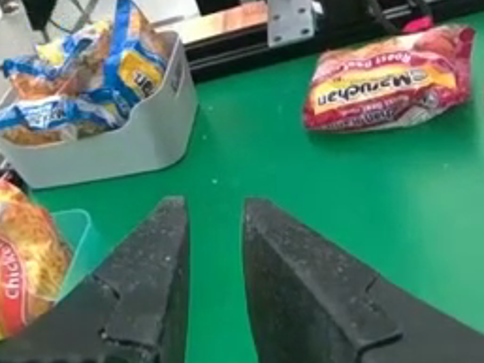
If I put my fingers on the left side of the red-brown Maruchan noodle packet at pixel (387, 83), from the camera's view, are they between the red-brown Maruchan noodle packet at pixel (387, 83) and the blue-yellow packet at pixel (136, 64)?
yes
If you edit the photo so the blue-yellow packet at pixel (136, 64) and the red-brown Maruchan noodle packet at pixel (387, 83) trade places, would the blue-yellow packet at pixel (136, 64) then be on the left or right of the red-brown Maruchan noodle packet at pixel (387, 83)?
right
